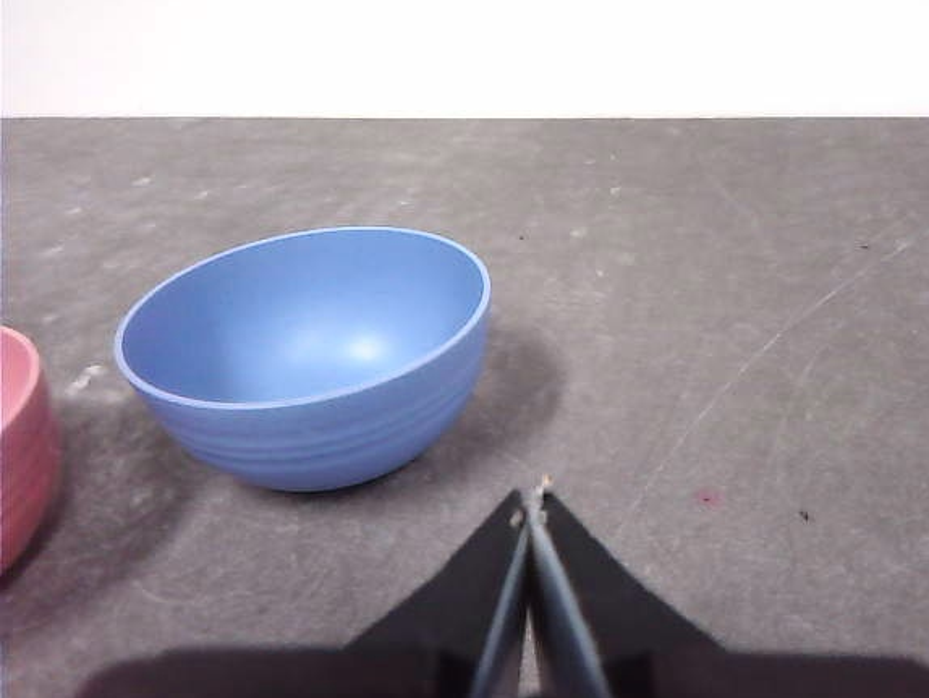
When you look at this picture and think about how far things are from the camera, which would you say is nearer, the red bowl at <29, 454> or the blue bowl at <303, 360>? red bowl
Find the true width of the blue bowl at <303, 360>. Use inches. Just the number. 5.3
